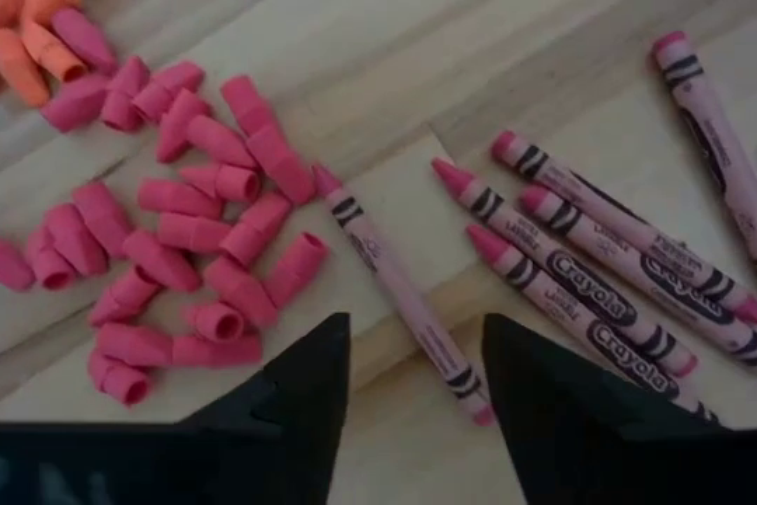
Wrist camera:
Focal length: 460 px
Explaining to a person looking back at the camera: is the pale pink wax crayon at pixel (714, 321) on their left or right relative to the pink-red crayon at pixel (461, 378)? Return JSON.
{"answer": "left"}
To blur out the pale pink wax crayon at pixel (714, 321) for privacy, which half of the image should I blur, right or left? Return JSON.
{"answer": "right"}
